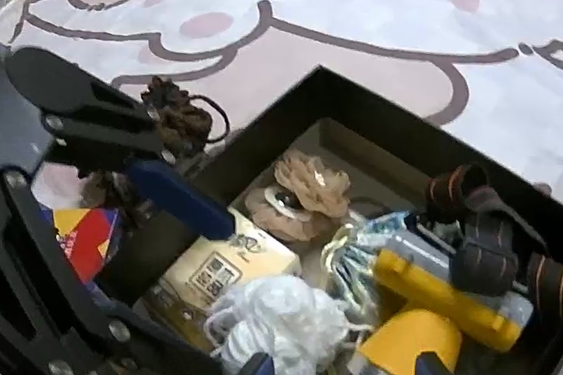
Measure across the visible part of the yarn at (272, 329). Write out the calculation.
Real size: about 6.0 cm
Endpoints: (228, 290), (319, 372)
Size in pixels = sqrt((319 - 228)^2 + (372 - 290)^2) = 122 px
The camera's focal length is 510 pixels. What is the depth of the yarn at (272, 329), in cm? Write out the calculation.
Distance = focal length * real size / size in pixels = 510 * 6.0 / 122 = 25.1 cm
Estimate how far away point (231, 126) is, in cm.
36.1
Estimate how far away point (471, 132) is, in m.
0.35
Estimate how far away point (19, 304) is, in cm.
12.6
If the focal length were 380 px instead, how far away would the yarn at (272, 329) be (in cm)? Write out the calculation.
Distance = focal length * real size / size in pixels = 380 * 6.0 / 122 = 18.7 cm
